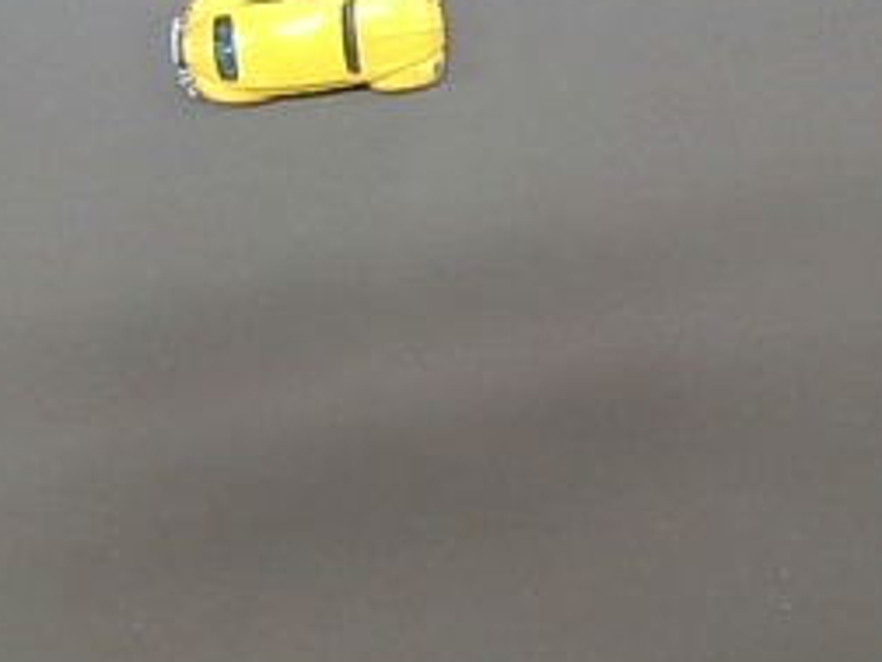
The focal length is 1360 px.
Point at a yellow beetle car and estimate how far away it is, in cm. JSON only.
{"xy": [257, 43], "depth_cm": 53.4}
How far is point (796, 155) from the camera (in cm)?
57.5
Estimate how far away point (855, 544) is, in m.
0.604
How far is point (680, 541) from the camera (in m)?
0.603
